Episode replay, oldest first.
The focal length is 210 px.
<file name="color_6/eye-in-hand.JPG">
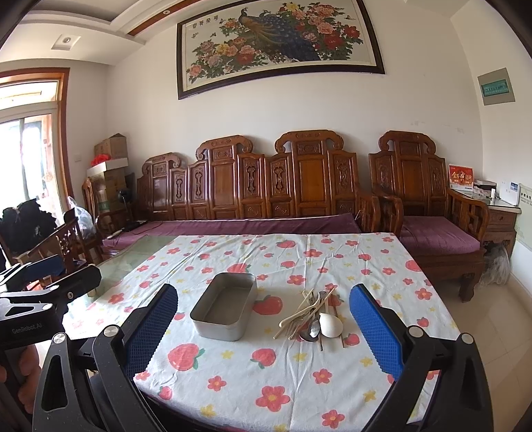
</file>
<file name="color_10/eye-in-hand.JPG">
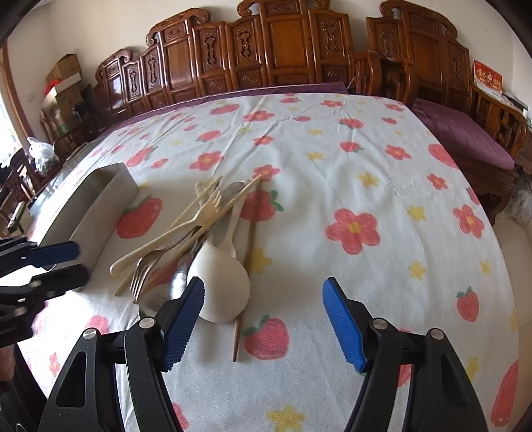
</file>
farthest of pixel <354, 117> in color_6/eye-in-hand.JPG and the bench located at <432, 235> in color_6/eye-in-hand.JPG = pixel <354, 117> in color_6/eye-in-hand.JPG
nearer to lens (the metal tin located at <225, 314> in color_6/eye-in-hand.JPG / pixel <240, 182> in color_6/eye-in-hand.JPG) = metal tin located at <225, 314> in color_6/eye-in-hand.JPG
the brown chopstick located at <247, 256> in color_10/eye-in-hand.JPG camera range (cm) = 19
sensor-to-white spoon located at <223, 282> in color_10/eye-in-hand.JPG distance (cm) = 15
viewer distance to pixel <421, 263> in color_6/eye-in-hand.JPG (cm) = 86
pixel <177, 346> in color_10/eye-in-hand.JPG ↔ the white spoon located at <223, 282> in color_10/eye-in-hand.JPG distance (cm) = 9
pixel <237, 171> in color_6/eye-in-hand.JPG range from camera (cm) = 166
